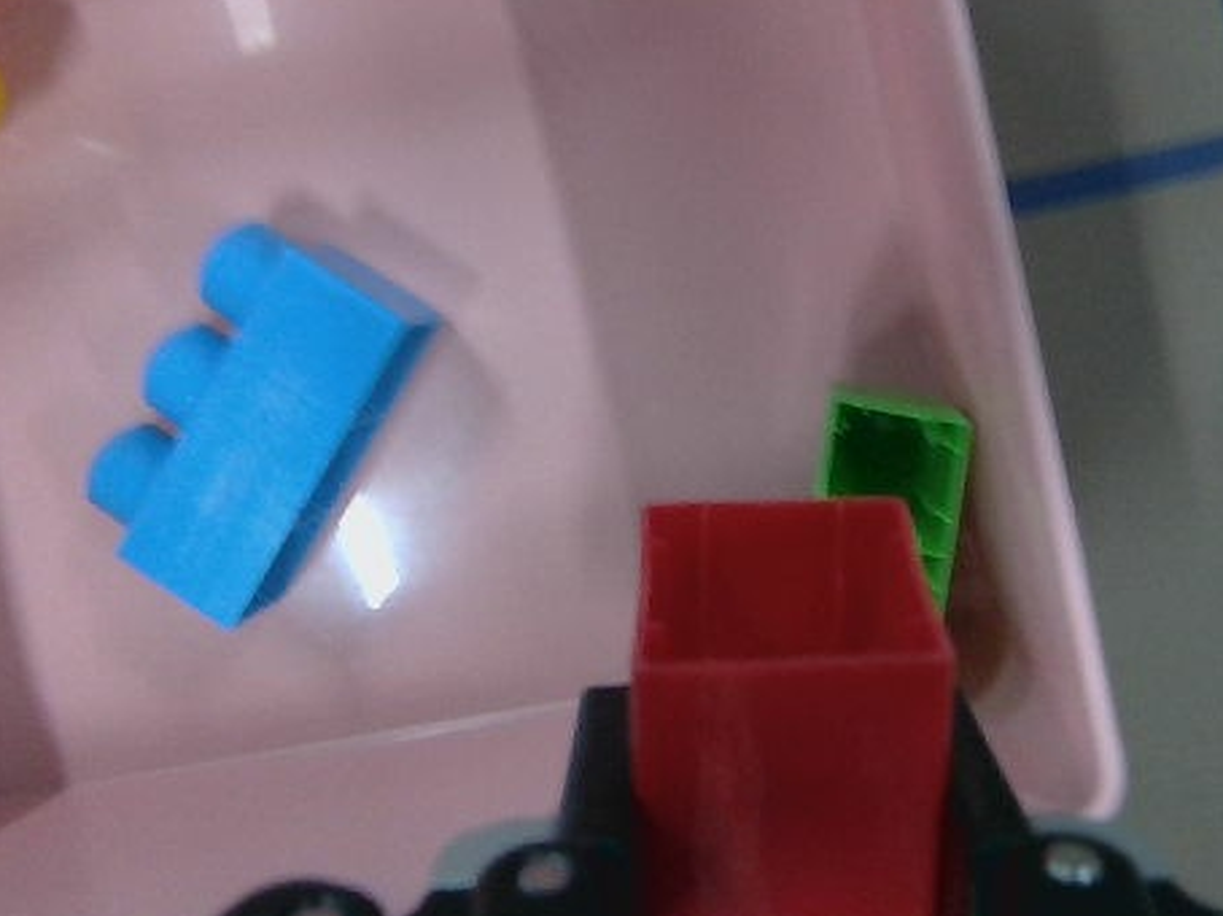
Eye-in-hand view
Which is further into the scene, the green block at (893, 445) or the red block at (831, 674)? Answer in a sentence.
Between the green block at (893, 445) and the red block at (831, 674), the greater distance from the camera belongs to the green block.

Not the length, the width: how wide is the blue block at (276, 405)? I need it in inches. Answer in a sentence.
The true width of the blue block at (276, 405) is 2.4 in.

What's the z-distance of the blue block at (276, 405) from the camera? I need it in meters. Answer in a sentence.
From the viewpoint of this photo, the blue block at (276, 405) is 0.320 m away.

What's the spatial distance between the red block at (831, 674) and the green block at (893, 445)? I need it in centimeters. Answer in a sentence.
The red block at (831, 674) and the green block at (893, 445) are 20.0 cm apart.

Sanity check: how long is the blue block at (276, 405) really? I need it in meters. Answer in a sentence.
At its longest, the blue block at (276, 405) measures roughly 0.095 m.

